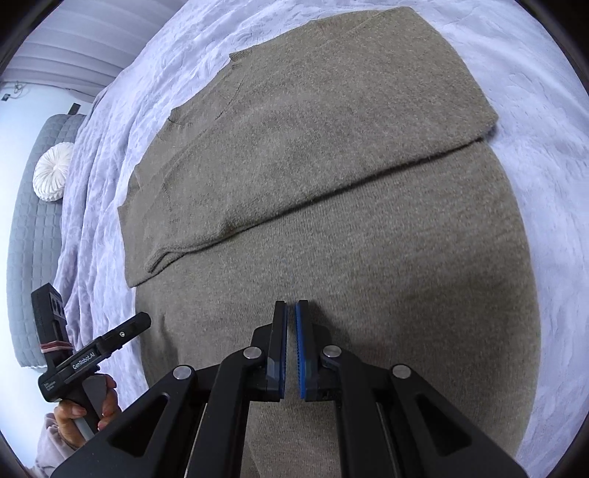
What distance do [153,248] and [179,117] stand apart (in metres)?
0.181

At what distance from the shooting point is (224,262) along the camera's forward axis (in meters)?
0.171

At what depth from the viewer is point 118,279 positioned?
341 millimetres

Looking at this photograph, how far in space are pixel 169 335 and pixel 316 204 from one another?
0.201 m

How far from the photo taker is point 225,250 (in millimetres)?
173

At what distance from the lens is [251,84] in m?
0.180

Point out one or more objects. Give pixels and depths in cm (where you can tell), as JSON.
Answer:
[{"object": "bedspread", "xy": [534, 92]}, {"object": "round white cushion", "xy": [53, 171]}, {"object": "grey quilted headboard", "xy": [33, 239]}, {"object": "sweater", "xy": [331, 166], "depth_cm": 12.6}]

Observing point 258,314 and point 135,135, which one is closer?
point 258,314

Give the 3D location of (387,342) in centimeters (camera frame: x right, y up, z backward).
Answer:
(5.1, -4.6, -10.3)

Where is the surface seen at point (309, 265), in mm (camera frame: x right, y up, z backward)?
(12, -8, -132)

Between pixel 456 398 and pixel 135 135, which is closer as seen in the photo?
pixel 456 398

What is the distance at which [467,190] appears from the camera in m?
0.091

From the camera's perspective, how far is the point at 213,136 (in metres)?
0.198

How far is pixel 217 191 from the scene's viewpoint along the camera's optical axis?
17.9 centimetres

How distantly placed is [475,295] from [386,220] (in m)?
0.064

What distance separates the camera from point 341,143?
12.7 cm

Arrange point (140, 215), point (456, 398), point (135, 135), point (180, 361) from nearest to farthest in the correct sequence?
point (456, 398) → point (180, 361) → point (140, 215) → point (135, 135)

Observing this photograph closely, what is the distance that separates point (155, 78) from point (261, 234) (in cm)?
56.5
